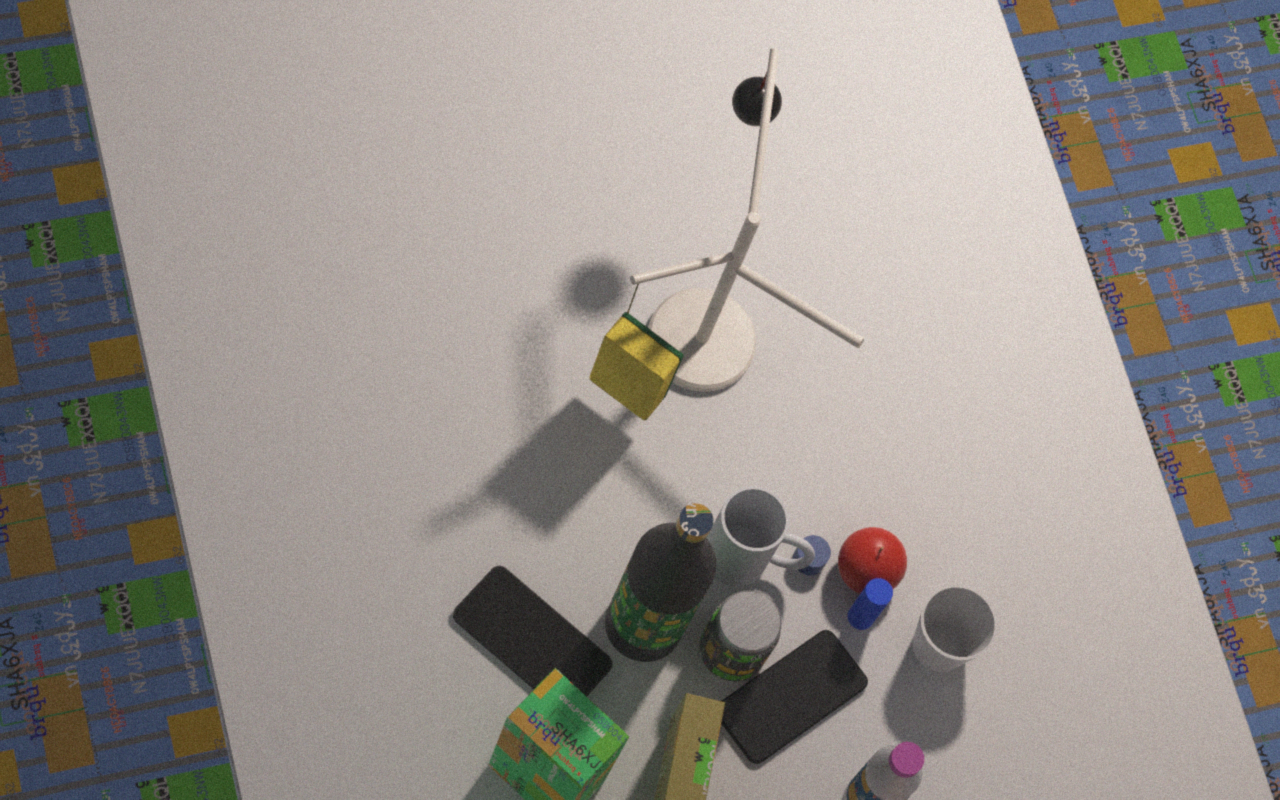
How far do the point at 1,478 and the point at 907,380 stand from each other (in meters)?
1.296

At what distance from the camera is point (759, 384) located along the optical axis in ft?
9.086

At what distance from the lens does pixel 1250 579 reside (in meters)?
3.710

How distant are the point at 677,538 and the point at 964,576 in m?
0.436

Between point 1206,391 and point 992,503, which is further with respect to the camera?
point 1206,391

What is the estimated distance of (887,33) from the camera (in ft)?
9.665

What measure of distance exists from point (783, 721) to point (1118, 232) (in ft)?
4.798

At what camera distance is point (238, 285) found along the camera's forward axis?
2725 millimetres

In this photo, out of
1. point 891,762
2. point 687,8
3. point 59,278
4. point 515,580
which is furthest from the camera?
point 59,278

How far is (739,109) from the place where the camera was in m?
2.614

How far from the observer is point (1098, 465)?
2.792 m

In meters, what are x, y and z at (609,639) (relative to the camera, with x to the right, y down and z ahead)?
(-0.029, 0.229, 2.643)

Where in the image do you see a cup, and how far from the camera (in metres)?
(954, 628), 2.698 metres

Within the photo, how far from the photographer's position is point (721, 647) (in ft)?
8.463

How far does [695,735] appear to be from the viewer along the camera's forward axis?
252.8 cm

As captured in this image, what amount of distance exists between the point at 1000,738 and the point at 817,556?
0.248 metres

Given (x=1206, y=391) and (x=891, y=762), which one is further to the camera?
(x=1206, y=391)

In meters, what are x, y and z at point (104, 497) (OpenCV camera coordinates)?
(-0.681, 0.124, 3.513)
